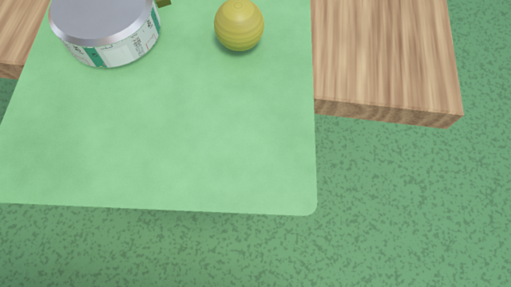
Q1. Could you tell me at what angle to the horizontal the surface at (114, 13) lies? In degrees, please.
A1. 0

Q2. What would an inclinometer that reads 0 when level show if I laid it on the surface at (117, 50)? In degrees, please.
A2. 90

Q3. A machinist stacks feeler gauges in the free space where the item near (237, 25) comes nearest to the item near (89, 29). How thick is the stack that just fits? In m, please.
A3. 0.05

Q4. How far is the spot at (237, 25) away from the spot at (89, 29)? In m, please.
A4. 0.12

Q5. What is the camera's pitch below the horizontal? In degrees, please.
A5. 67

